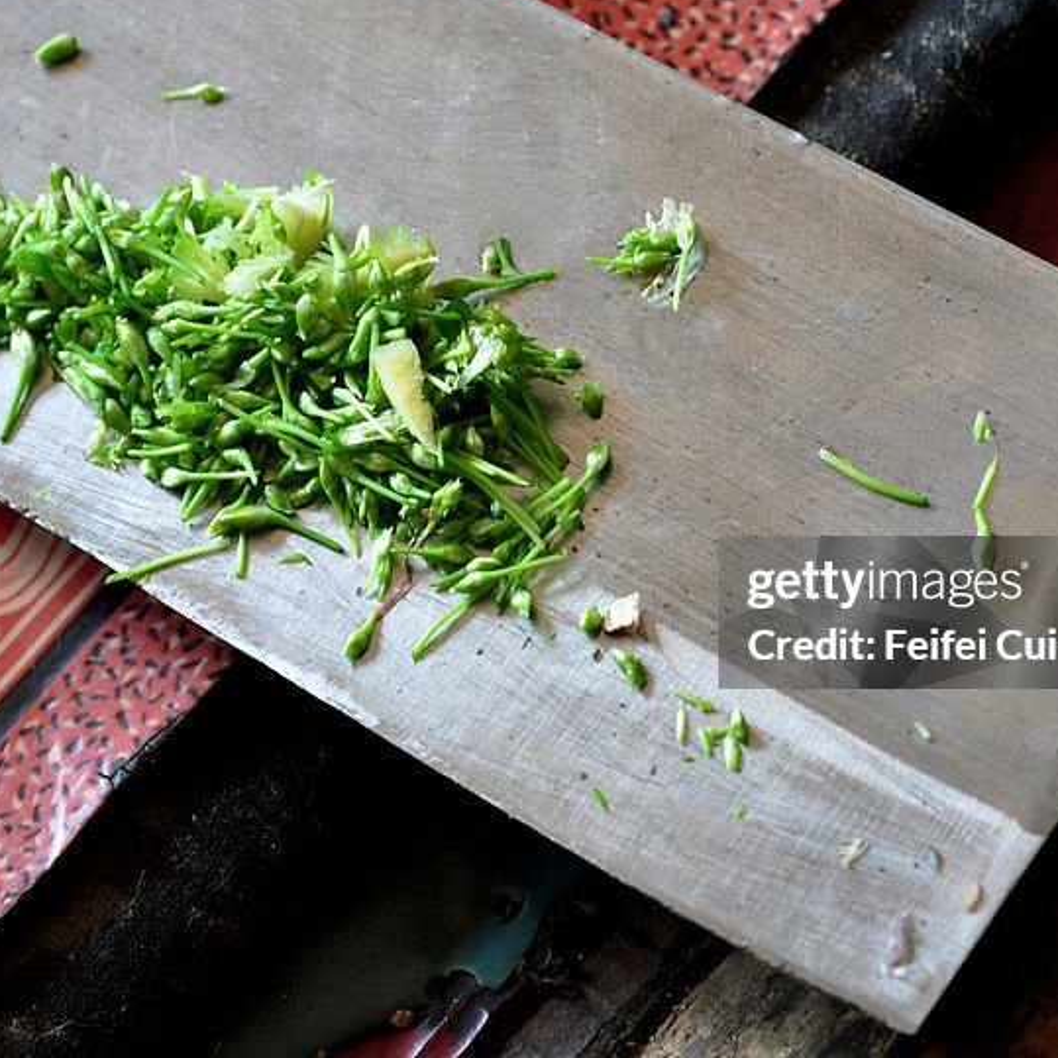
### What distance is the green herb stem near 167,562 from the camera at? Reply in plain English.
The distance from the camera to the green herb stem near 167,562 comes out to 37.3 centimetres.

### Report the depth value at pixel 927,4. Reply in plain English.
The image puts pixel 927,4 at a depth of 43.0 centimetres.

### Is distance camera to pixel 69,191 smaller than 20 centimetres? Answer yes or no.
no

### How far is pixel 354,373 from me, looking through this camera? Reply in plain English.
In camera coordinates, pixel 354,373 has a depth of 37.0 centimetres.

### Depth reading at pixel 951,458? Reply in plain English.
Pixel 951,458 appears at a camera distance of 37.1 centimetres.

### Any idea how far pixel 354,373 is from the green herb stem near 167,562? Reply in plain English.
distance from pixel 354,373 to the green herb stem near 167,562 is roughly 3.5 centimetres

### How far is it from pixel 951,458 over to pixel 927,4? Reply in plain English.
Between pixel 951,458 and pixel 927,4, the distance is 9.0 centimetres.

